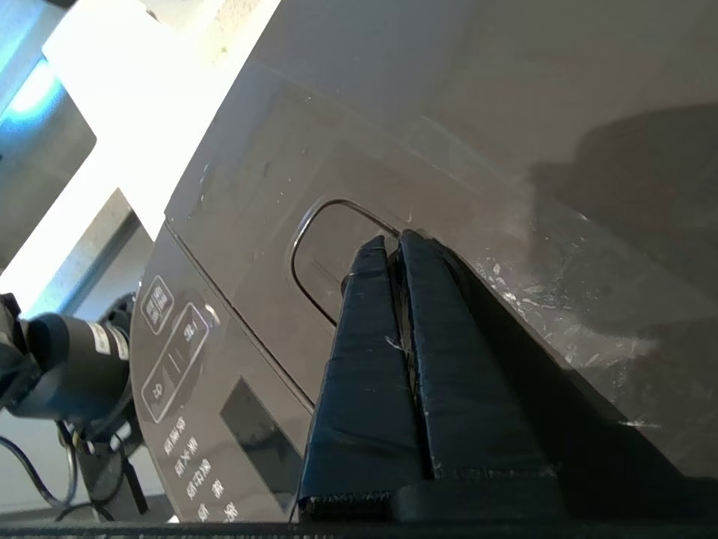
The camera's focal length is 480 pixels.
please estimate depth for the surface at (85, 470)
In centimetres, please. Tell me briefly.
It's about 43.8 centimetres away.
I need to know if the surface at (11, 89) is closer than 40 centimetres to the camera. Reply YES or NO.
NO.
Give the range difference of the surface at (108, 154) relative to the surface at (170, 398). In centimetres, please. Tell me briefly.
Something like 43.7 centimetres.
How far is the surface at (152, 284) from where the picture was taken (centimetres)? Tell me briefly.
The depth is 23.8 centimetres.
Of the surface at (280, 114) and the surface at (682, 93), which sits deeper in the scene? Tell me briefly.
The surface at (280, 114) is more distant.
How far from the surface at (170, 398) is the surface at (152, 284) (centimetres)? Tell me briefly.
approx 6.4 centimetres
